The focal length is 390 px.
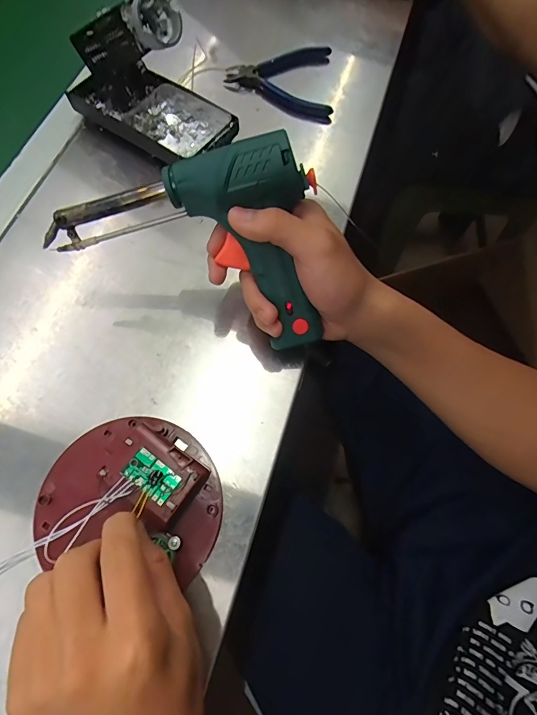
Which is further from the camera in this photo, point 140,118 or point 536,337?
point 536,337

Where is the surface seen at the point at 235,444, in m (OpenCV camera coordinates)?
(-0.037, 0.100, 0.450)

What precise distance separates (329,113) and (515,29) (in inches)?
11.29

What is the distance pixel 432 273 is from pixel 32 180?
755 millimetres

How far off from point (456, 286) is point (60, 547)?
922 mm

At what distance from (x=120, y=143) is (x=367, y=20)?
1.219ft

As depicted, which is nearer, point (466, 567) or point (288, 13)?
point (466, 567)

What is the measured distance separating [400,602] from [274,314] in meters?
0.295

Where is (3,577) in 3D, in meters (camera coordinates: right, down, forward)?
(-0.176, 0.146, 0.261)

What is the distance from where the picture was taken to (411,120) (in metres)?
0.878

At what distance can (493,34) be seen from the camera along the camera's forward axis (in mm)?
543

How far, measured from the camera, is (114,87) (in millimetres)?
394

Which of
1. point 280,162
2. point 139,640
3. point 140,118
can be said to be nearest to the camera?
point 139,640

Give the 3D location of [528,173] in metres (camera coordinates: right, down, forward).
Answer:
(0.464, -0.329, 0.703)

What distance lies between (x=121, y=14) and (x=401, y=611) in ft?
1.819

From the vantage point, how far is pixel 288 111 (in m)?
0.441

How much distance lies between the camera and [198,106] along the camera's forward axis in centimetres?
41.3

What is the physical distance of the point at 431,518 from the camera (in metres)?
0.397

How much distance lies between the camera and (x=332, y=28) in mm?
552

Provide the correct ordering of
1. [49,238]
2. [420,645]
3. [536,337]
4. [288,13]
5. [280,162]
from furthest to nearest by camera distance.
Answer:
[536,337] → [288,13] → [420,645] → [49,238] → [280,162]

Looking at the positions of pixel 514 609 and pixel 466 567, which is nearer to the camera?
pixel 514 609

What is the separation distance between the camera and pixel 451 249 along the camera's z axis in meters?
1.384

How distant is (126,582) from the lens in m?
0.195
